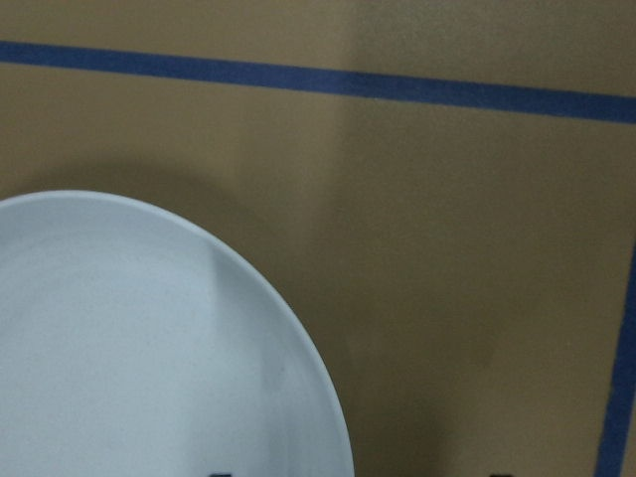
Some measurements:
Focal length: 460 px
**I want to know how far the blue plate @ column 130, row 348 is from the camera. No need to be exact.**
0.20 m.

**Estimate depth: the point at column 362, row 162. No need to be exact.**
0.19 m.

**Let me know the depth of the point at column 493, row 33. No need to be exact.**
0.18 m.

**i need the depth for the point at column 149, row 431
No need to be exact.**
0.20 m.

**i need the depth for the point at column 195, row 235
No need to be exact.**
0.18 m.

**The point at column 461, row 301 — depth? No need to be exact.**
0.19 m.

**Report the depth value at the point at column 317, row 160. No need to be exact.**
0.19 m.

